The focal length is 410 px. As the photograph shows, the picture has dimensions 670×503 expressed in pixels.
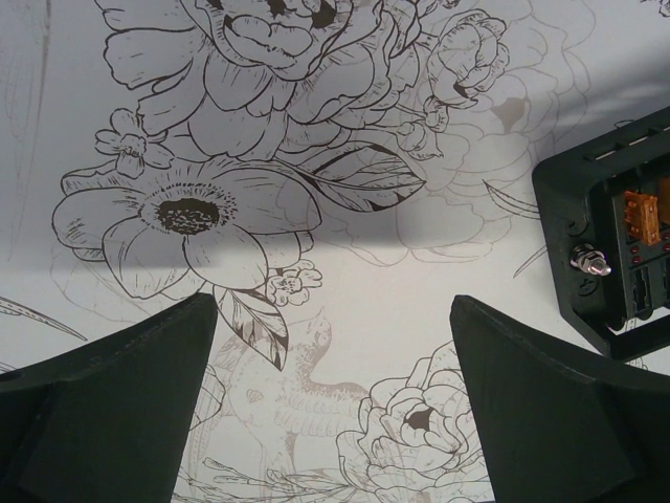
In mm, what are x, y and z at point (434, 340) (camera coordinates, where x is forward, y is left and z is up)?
(195, -47, -41)

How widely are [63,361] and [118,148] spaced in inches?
3.44

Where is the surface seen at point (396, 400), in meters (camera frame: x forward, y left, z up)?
(0.208, -0.031, -0.075)

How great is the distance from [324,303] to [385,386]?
0.06 m

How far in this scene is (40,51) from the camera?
0.13 metres

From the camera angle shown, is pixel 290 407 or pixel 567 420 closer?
pixel 567 420

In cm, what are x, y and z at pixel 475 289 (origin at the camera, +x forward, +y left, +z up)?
(18.6, -6.4, -1.7)

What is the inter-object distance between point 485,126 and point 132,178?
5.29 inches

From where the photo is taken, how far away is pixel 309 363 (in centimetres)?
19.3

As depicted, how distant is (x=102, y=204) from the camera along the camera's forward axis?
15.3cm

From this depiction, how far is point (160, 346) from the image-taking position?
4.25 inches

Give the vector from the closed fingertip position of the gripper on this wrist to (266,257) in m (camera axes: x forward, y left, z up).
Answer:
(0.019, 0.022, 0.016)

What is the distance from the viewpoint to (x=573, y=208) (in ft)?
0.47

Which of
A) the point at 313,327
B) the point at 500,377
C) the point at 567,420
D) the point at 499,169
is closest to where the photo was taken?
the point at 567,420

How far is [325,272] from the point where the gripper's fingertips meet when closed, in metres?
0.03

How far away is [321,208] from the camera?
0.16 m

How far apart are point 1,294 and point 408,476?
21.9 centimetres

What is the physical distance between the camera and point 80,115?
0.14 meters

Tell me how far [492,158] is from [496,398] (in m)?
0.10

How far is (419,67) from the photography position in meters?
0.15

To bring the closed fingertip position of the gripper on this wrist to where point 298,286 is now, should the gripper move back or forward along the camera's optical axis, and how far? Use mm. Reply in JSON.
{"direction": "forward", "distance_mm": 26}

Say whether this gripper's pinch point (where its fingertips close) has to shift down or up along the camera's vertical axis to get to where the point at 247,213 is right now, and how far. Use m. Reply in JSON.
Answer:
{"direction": "up", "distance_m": 0.033}

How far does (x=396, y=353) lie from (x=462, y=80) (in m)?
0.12

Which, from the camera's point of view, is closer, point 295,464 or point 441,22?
point 441,22

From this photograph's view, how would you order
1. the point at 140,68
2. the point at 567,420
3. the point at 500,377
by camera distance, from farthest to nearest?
the point at 140,68 → the point at 500,377 → the point at 567,420

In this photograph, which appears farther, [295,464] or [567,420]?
[295,464]

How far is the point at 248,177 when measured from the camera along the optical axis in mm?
155
